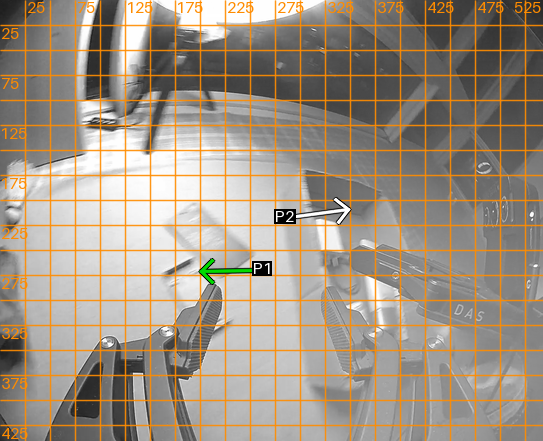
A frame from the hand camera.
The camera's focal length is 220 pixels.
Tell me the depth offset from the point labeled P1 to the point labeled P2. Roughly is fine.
0.14 m
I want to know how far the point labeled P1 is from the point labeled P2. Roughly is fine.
0.27 m
